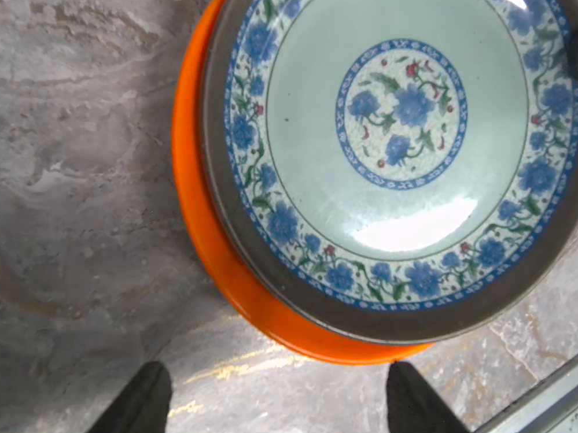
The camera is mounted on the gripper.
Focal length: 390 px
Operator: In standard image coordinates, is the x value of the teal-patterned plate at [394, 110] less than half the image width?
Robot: No.
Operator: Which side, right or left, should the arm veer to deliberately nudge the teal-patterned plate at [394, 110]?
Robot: Right.
